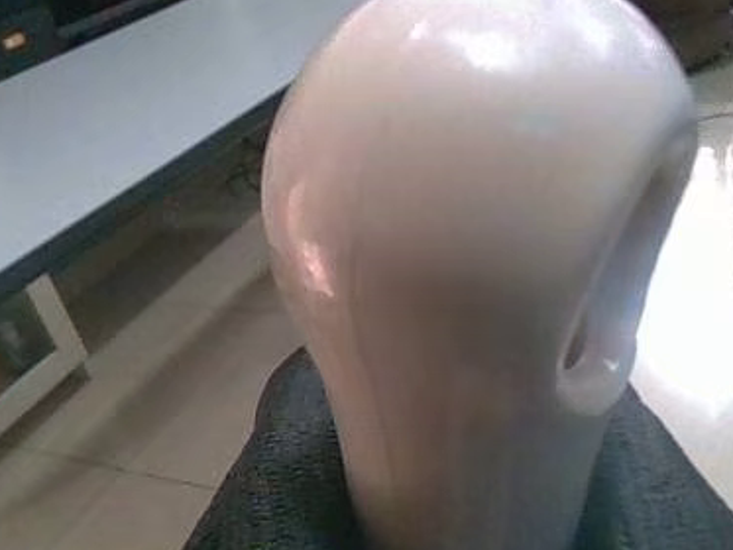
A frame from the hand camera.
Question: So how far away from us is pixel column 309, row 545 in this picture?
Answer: 6.2 centimetres.

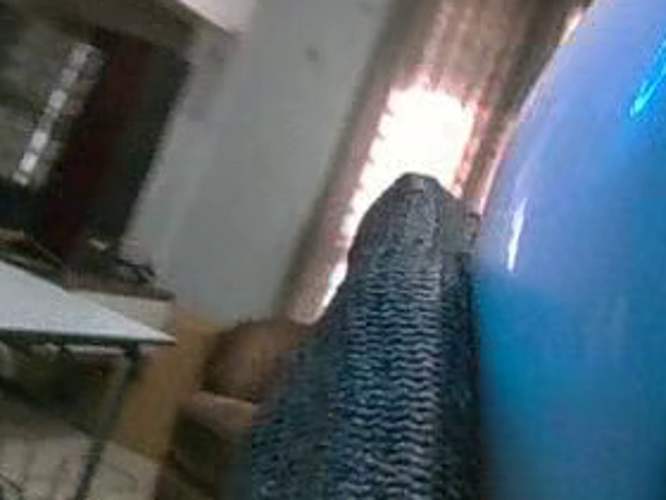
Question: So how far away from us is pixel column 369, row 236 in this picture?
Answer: 9.9 centimetres.

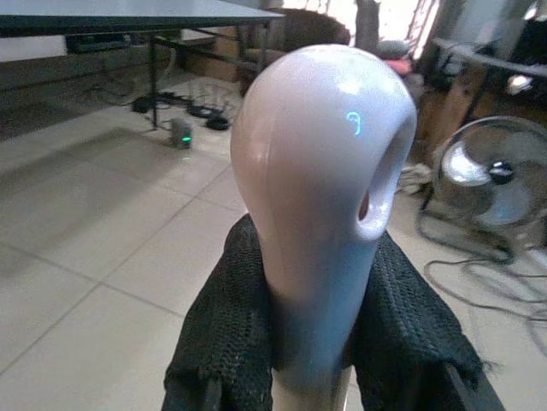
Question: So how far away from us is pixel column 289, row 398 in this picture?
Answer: 8.2 centimetres.

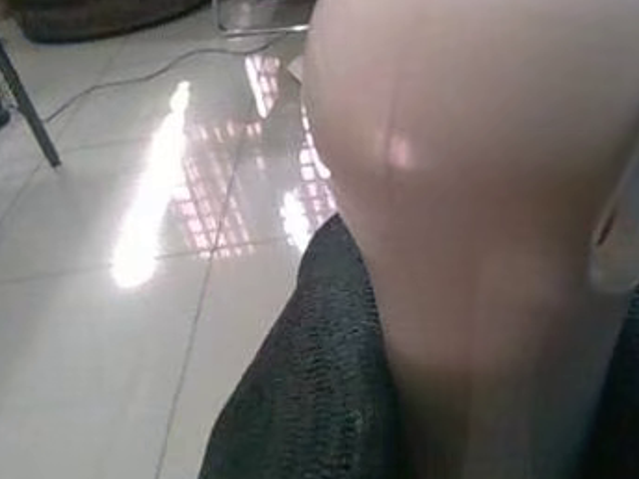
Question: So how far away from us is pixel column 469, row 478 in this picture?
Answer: 6.8 centimetres.

